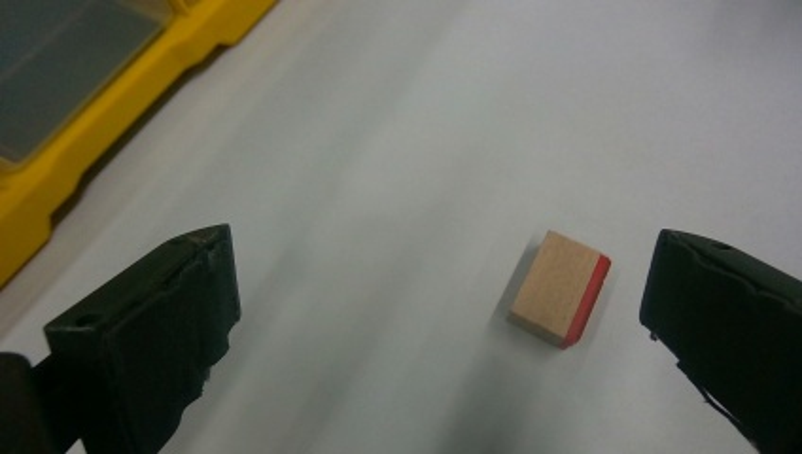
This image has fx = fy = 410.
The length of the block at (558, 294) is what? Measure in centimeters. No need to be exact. 4
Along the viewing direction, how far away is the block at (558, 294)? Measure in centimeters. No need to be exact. 14
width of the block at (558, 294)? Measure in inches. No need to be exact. 1
